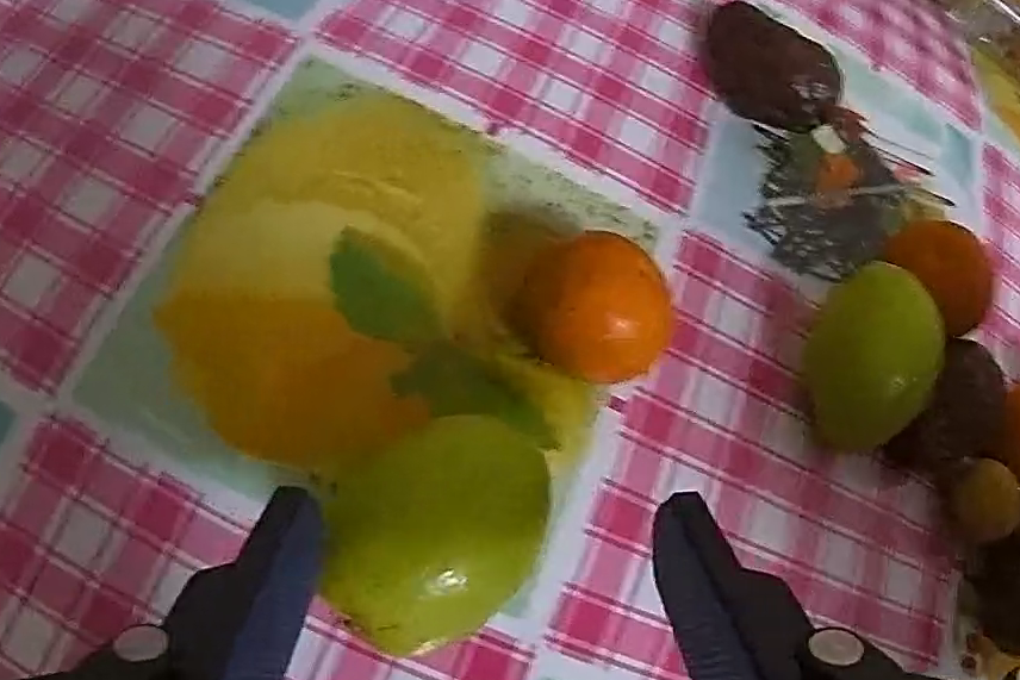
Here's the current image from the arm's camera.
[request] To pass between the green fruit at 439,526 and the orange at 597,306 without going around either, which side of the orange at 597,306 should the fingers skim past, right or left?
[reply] left
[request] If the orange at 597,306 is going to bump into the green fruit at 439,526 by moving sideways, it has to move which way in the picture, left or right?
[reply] left
